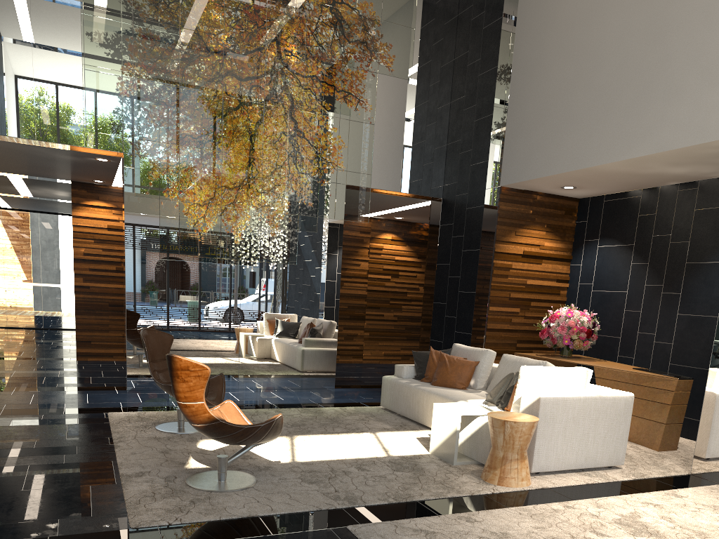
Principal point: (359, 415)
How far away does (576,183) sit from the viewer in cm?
715

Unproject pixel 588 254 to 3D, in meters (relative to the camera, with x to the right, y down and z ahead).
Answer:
(3.03, -2.12, 8.01)

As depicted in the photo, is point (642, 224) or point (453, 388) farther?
point (642, 224)

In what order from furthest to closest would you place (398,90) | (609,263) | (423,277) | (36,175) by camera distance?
(423,277) > (36,175) > (398,90) > (609,263)

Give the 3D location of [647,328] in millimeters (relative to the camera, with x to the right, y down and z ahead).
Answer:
(3427, -1032, 7198)

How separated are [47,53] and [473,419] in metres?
6.02

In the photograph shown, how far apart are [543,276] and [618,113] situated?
2.47 metres

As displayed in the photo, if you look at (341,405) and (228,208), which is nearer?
(228,208)

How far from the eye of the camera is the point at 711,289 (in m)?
6.45

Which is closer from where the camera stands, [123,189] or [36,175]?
[123,189]

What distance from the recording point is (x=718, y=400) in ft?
16.6

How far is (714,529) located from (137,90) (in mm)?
6497

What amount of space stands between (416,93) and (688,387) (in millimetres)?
5348

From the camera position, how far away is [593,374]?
798 centimetres

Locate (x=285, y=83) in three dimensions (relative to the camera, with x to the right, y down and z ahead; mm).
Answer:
(-823, -3681, 6730)

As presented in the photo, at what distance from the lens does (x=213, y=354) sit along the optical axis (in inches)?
312

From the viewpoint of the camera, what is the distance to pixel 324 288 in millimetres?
8367

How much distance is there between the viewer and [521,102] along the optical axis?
23.6 feet

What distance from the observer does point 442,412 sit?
5.23m

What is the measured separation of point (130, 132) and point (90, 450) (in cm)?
344

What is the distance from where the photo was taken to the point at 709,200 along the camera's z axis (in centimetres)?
645

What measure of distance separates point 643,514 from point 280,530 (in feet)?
8.18

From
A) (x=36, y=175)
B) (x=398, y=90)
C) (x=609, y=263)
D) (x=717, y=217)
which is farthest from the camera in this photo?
(x=36, y=175)
